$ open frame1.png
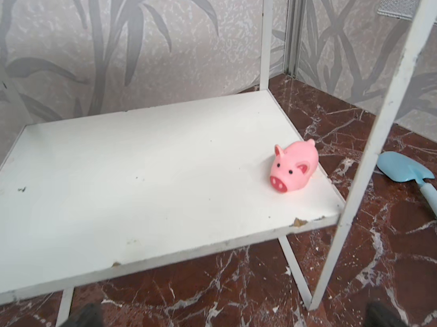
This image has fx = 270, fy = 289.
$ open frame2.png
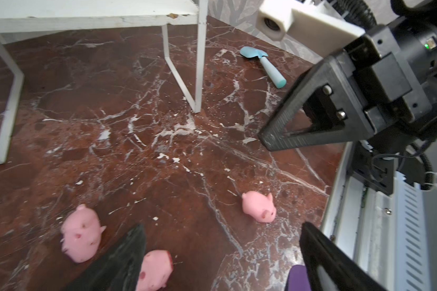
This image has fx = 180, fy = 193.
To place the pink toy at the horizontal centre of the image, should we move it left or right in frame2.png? right
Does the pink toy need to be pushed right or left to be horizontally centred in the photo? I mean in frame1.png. left
